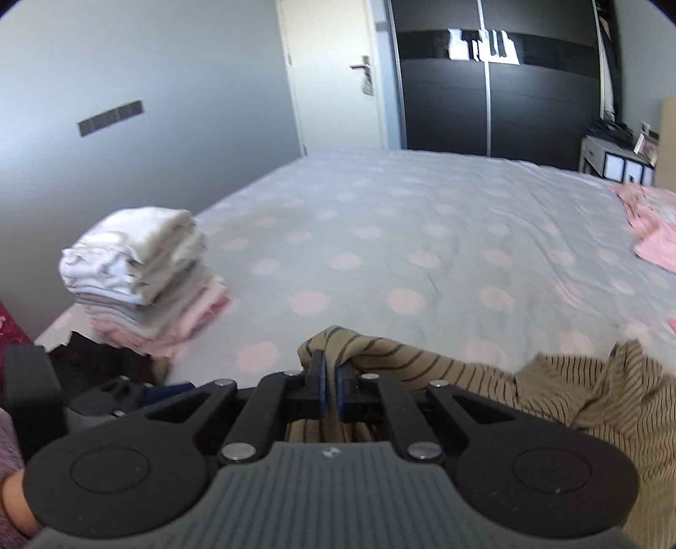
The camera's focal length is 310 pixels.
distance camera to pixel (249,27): 67.9 in
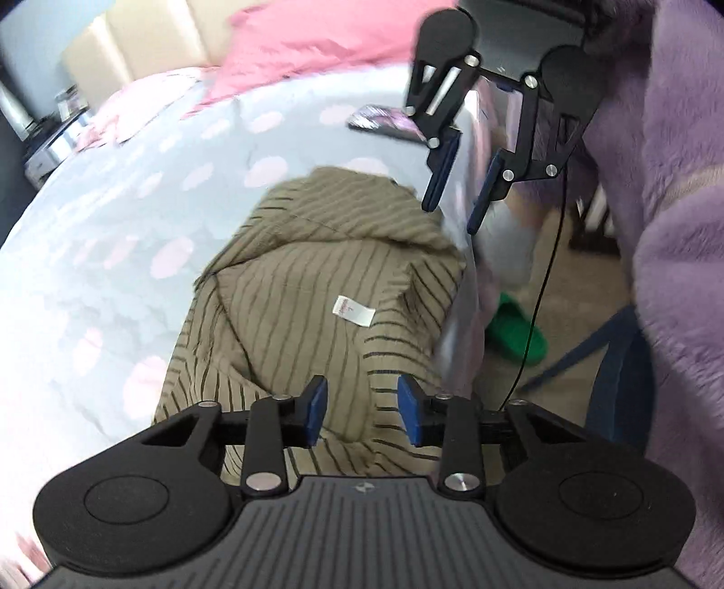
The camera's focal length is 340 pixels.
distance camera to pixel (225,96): 27.6 in
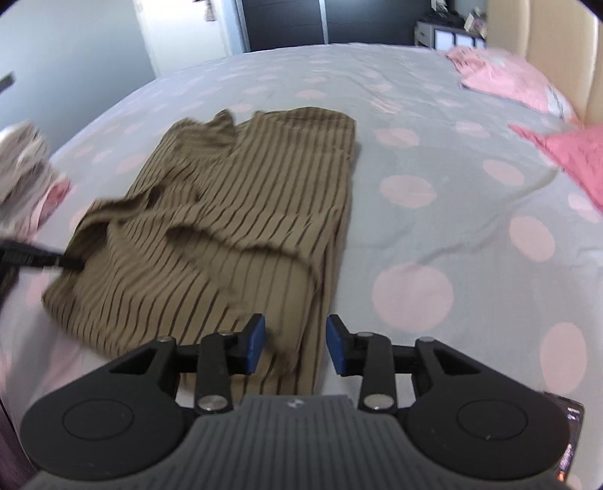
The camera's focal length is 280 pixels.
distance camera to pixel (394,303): 8.7 in
